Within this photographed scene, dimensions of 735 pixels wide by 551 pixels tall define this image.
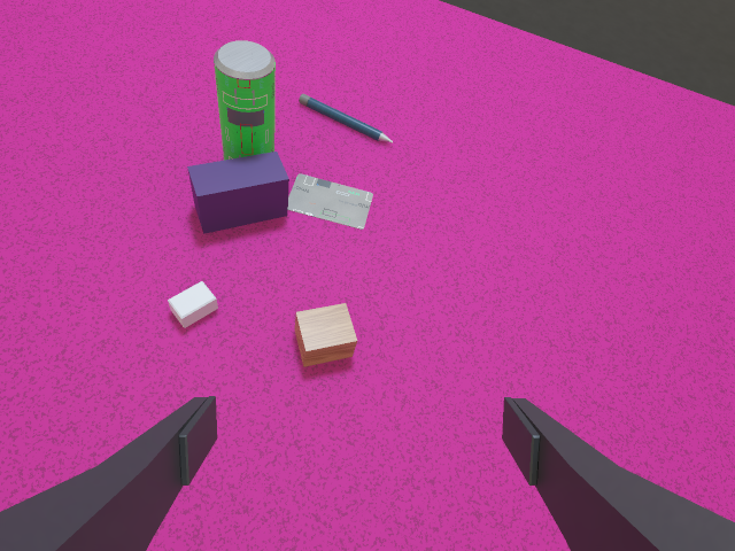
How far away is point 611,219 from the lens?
0.598 meters

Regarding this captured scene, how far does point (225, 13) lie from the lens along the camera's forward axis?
27.53 inches

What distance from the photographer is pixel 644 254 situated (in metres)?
0.576

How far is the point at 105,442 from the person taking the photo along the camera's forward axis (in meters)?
0.379

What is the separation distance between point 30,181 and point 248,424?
330mm

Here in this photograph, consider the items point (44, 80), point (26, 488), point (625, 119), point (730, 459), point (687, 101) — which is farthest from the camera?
point (687, 101)

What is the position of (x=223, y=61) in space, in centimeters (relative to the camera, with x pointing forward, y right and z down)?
(43.3, -12.4, -18.4)

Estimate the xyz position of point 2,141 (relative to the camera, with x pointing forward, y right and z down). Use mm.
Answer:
(517, -373, -137)

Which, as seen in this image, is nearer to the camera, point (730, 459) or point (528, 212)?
point (730, 459)

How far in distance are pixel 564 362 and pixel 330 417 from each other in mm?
230

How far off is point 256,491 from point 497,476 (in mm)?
192

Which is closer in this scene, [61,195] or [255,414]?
[255,414]

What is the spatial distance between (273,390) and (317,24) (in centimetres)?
54.4

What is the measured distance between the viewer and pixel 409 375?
447 mm

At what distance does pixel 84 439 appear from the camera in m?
0.378

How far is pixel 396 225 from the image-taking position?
54.0 centimetres

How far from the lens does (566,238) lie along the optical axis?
570 mm
